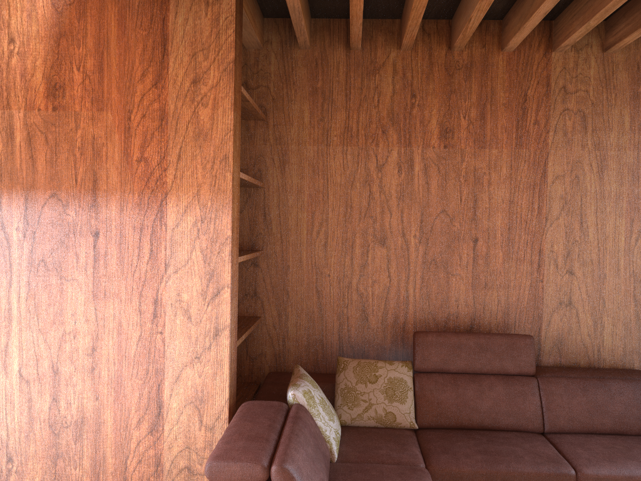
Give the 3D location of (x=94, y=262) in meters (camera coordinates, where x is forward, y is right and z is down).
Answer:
(2.34, -0.99, 0.08)

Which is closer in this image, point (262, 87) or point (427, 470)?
point (427, 470)

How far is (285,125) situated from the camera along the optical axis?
3129 mm

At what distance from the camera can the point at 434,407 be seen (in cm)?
278

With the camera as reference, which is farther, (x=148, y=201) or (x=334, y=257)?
(x=334, y=257)

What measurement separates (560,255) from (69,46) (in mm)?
2652

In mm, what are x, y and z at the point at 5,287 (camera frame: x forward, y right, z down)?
(2358, -1375, 187)

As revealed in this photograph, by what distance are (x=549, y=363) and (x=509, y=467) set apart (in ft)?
3.04

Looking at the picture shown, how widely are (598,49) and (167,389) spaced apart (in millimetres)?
2831

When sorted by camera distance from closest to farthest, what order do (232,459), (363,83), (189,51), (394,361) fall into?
(232,459), (189,51), (394,361), (363,83)

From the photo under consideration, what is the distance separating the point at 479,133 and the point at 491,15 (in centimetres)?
63

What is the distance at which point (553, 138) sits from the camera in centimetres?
307

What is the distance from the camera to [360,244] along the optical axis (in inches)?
123

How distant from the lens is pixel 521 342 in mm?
2901

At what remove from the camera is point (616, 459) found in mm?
2431

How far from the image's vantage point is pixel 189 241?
2322 millimetres

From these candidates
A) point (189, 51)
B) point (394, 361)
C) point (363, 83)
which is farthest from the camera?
point (363, 83)

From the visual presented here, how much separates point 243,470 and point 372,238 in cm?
164

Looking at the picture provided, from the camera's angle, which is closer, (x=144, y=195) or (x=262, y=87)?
(x=144, y=195)

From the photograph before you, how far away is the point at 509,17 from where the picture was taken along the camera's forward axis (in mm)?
2929

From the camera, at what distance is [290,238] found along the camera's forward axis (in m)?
3.15

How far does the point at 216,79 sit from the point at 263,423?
1388 millimetres

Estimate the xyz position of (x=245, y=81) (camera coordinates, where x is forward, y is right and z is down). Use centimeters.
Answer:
(313, -47, -91)
